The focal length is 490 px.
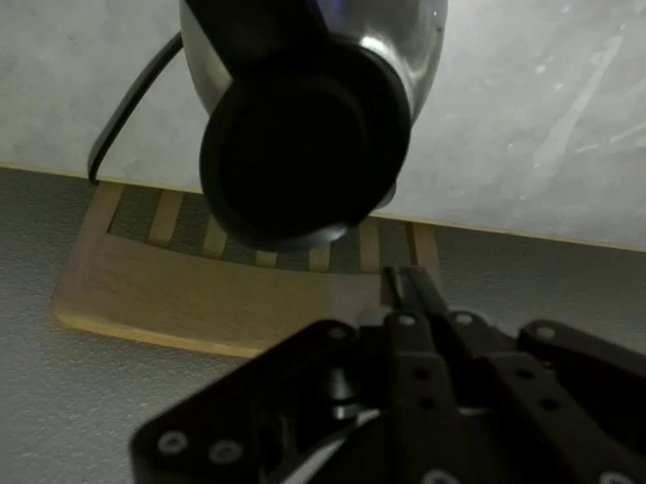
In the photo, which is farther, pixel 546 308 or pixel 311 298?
pixel 546 308

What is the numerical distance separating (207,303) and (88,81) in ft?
0.800

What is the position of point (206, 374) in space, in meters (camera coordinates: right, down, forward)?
(-0.124, 0.142, 0.524)

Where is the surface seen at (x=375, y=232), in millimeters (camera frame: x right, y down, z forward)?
(64, -11, 611)

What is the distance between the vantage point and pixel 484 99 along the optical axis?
1.537 ft

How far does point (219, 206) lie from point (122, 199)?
0.416 meters

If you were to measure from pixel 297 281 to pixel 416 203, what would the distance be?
165mm

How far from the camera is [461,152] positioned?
51.5cm

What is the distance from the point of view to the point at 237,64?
0.629ft

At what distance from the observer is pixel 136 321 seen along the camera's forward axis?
503 mm

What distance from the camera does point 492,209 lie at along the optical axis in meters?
0.578

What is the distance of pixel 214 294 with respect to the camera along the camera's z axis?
535mm

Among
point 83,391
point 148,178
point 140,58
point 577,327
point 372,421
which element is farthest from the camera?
point 577,327

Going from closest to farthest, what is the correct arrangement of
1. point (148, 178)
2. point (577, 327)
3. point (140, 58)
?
point (140, 58)
point (148, 178)
point (577, 327)

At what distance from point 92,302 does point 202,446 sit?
47.2cm

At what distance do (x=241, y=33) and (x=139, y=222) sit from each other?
16.43 inches

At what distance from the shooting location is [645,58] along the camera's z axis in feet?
1.439

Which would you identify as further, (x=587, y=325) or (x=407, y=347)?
(x=587, y=325)

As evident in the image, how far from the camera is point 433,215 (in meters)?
0.586

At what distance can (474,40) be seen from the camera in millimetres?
424

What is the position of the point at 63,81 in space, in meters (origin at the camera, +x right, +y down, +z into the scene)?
(-0.237, -0.147, 0.451)

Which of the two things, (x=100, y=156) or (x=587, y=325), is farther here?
(x=587, y=325)

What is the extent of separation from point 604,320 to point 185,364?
0.500 metres
